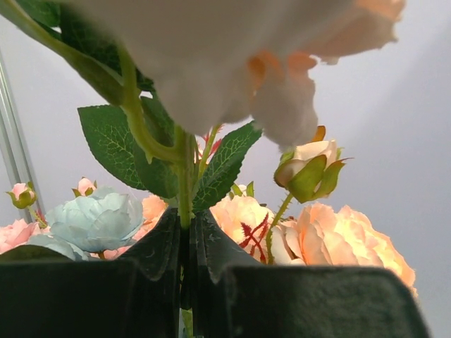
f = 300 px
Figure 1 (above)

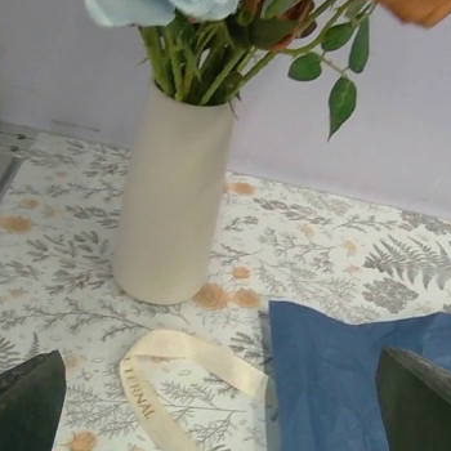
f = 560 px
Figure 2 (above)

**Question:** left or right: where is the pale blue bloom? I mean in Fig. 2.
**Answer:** left

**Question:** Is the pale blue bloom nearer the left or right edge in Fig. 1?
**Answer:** left

